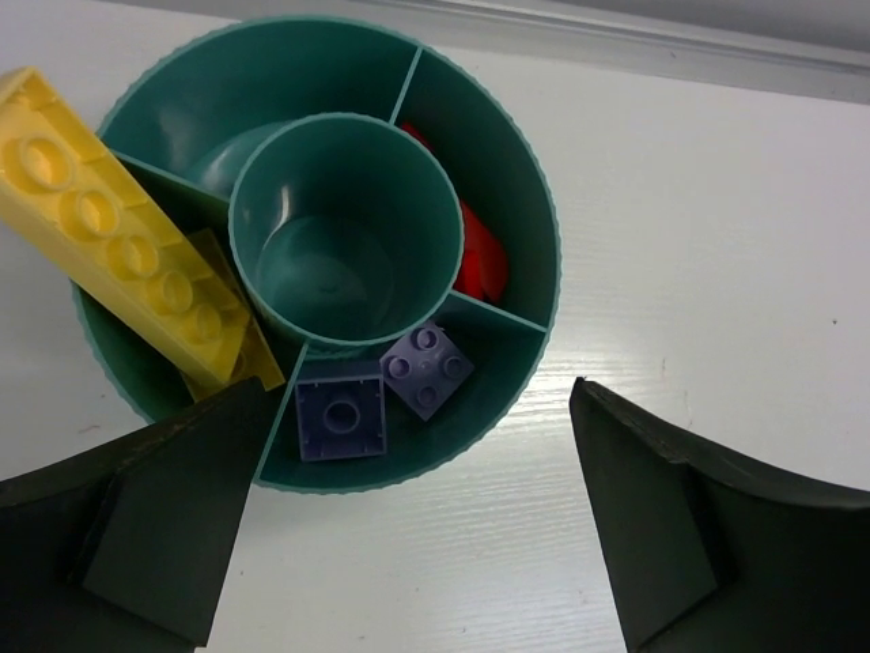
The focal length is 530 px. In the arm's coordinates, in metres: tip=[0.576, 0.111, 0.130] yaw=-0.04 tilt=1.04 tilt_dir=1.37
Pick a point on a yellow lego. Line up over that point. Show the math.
Yellow lego: at (68, 196)
Going straight down, the gripper lands at: (387, 396)
Error right in the picture ≈ -0.090 m
Error up in the picture ≈ 0.049 m
Picture right, in the arm's axes = (cos(yaw), sin(yaw)) = (cos(-0.04), sin(-0.04)) = (0.999, -0.040)
Picture up, in the arm's axes = (-sin(yaw), cos(yaw)) = (0.040, 0.999)
Move = error right · picture right + error up · picture up = -0.090 · (0.999, -0.040) + 0.049 · (0.040, 0.999) = (-0.088, 0.053) m
Goal = tip + move = (0.576, 0.111) + (-0.088, 0.053) = (0.488, 0.164) m
Length of the move = √((-0.088)² + 0.053²) = 0.103 m
Lined up before moving (within 0.02 m)? 0.103 ≥ 0.02, so no
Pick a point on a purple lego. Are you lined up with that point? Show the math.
Purple lego: at (424, 367)
Going straight down, the gripper lands at: (387, 396)
Error right in the picture ≈ 0.018 m
Error up in the picture ≈ 0.012 m
Picture right, in the arm's axes = (cos(yaw), sin(yaw)) = (cos(-0.04), sin(-0.04)) = (0.999, -0.040)
Picture up, in the arm's axes = (-sin(yaw), cos(yaw)) = (0.040, 0.999)
Move = error right · picture right + error up · picture up = 0.018 · (0.999, -0.040) + 0.012 · (0.040, 0.999) = (0.018, 0.011) m
Goal = tip + move = (0.576, 0.111) + (0.018, 0.011) = (0.594, 0.122) m
Length of the move = √(0.018² + 0.011²) = 0.021 m
Lined up (within 0.02 m)? 0.021 ≥ 0.02, so no
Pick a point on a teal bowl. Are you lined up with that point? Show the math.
Teal bowl: at (185, 129)
Going straight down, the gripper lands at: (387, 396)
Error right in the picture ≈ -0.074 m
Error up in the picture ≈ 0.093 m
Picture right, in the arm's axes = (cos(yaw), sin(yaw)) = (cos(-0.04), sin(-0.04)) = (0.999, -0.040)
Picture up, in the arm's axes = (-sin(yaw), cos(yaw)) = (0.040, 0.999)
Move = error right · picture right + error up · picture up = -0.074 · (0.999, -0.040) + 0.093 · (0.040, 0.999) = (-0.070, 0.096) m
Goal = tip + move = (0.576, 0.111) + (-0.070, 0.096) = (0.506, 0.207) m
Length of the move = √((-0.070)² + 0.096²) = 0.119 m
Lined up (within 0.02 m)? 0.119 ≥ 0.02, so no
